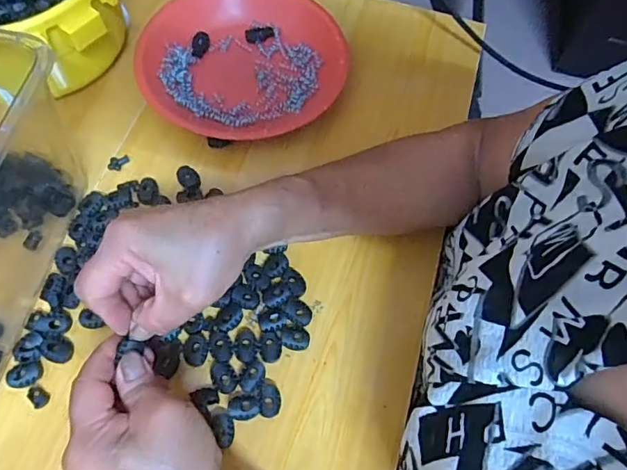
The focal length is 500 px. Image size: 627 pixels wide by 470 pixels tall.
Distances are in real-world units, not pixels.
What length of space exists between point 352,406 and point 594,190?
22.4cm

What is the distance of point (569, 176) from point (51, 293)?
0.362 metres

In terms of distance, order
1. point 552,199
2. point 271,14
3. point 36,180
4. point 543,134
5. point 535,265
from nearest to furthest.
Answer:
point 535,265, point 552,199, point 543,134, point 36,180, point 271,14

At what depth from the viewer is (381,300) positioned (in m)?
0.408

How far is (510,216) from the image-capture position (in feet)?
0.959

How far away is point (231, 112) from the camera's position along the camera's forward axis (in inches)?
18.10

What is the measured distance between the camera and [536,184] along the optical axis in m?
0.275

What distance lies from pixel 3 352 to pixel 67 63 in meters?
0.241

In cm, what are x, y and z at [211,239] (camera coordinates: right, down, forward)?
(-5.7, 0.2, 28.0)

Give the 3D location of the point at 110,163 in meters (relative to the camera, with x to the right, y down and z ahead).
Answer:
(-0.178, -0.064, 0.436)

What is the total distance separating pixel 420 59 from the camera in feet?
1.711

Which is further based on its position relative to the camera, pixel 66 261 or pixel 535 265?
pixel 66 261

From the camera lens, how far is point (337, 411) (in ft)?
1.210

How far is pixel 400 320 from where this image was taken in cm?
40.7

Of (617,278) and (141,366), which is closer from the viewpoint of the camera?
(617,278)

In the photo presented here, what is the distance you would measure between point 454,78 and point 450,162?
0.193m

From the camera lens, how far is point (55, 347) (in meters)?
0.370

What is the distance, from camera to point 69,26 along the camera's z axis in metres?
0.382

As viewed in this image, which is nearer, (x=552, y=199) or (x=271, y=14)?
(x=552, y=199)

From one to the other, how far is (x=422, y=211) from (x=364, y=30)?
0.869ft

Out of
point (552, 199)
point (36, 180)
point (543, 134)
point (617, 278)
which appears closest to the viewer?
point (617, 278)

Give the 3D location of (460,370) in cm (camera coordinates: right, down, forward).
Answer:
(7.7, 7.1, 26.4)

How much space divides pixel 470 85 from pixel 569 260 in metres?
0.328
